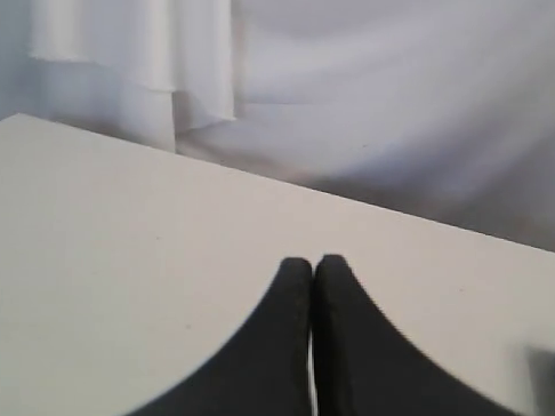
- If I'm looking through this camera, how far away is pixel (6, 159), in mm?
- 696 mm.
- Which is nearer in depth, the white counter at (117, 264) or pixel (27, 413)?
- Pixel (27, 413).
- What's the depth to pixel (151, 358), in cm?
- 45.8 cm.
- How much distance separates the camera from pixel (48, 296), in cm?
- 50.3 cm.
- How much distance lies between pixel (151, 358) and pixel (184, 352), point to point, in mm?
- 26 mm.
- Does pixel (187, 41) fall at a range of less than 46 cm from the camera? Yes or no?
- No.
